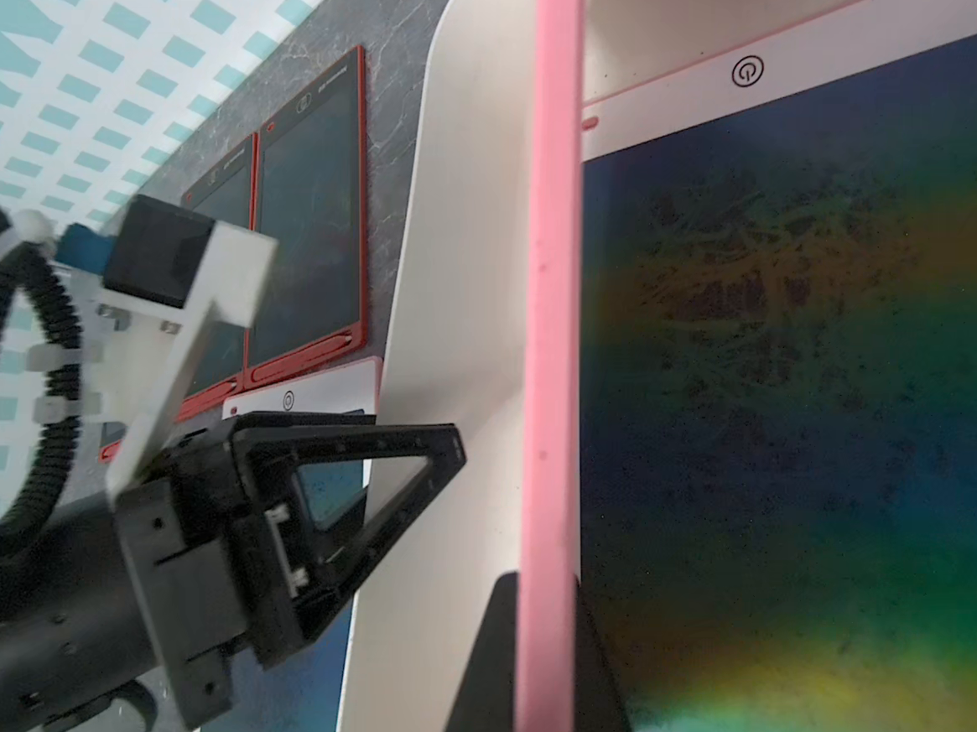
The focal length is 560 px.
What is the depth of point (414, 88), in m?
0.39
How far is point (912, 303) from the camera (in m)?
0.19
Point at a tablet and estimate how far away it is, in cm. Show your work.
Pixel: (311, 138)
Opposite edges: (305, 369), (321, 74)
Size in the image = sqrt((321 - 305)**2 + (369 - 74)**2) = 295 px
Actual size ~ 22.4 cm
Depth = focal length * actual size / size in the image = 560 * 22.4 / 295 = 42.5 cm
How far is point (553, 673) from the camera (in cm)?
6.1
